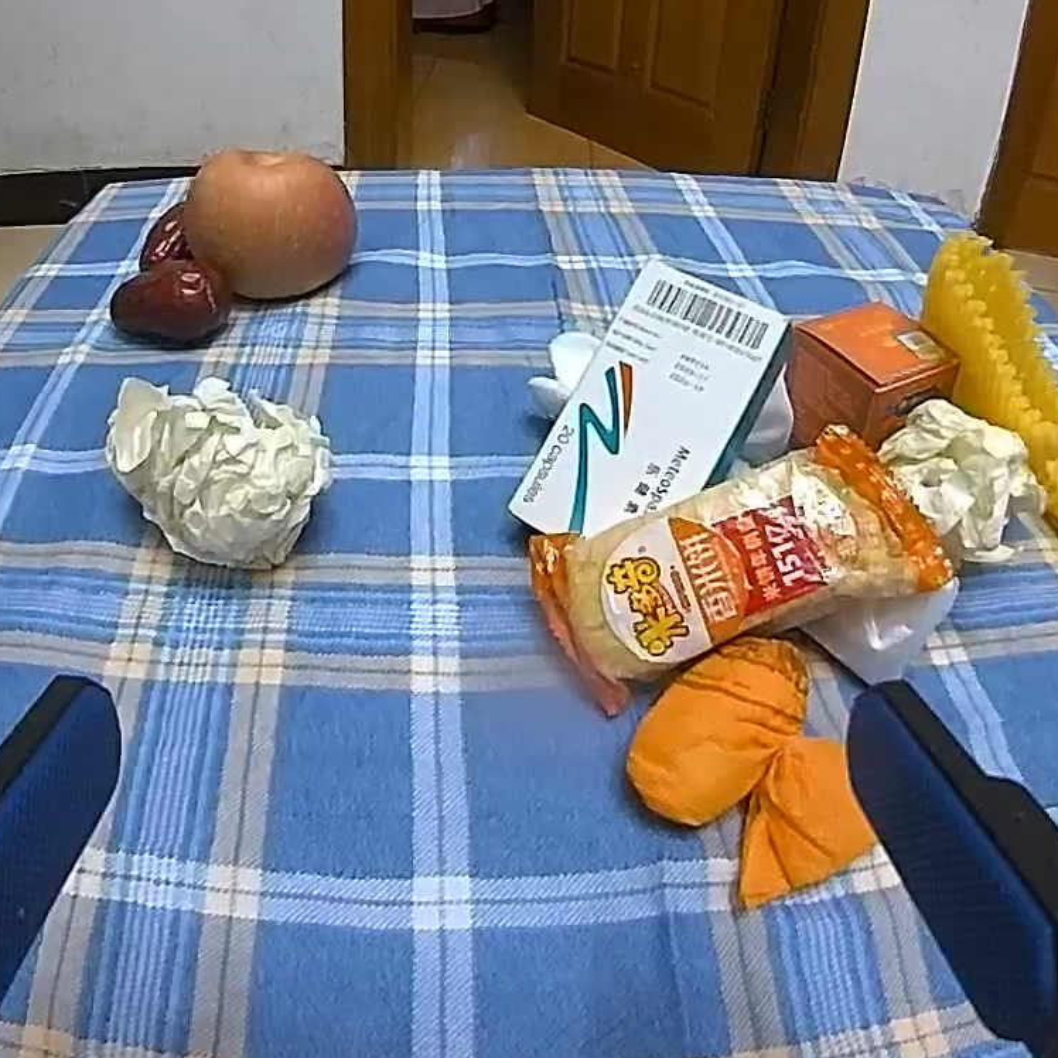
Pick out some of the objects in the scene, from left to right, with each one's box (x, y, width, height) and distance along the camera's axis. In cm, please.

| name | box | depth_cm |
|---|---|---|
| crumpled white paper | [106, 378, 228, 191] | 22.2 |
| red date | [110, 259, 125, 86] | 33.4 |
| apple | [181, 150, 175, 150] | 34.5 |
| rice cracker packet | [528, 426, 427, 288] | 20.8 |
| crumpled white paper | [529, 331, 263, 134] | 30.5 |
| orange cloth | [627, 636, 249, 272] | 18.6 |
| small orange box | [786, 301, 172, 145] | 25.8 |
| crumpled white paper | [878, 399, 166, 164] | 21.3 |

